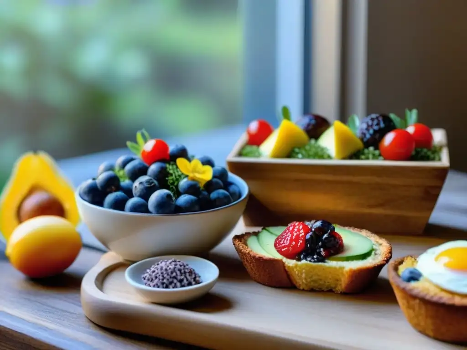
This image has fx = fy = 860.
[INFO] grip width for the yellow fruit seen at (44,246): 0.06m
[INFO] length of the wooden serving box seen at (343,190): 0.19m
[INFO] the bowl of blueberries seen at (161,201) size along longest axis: 0.14m
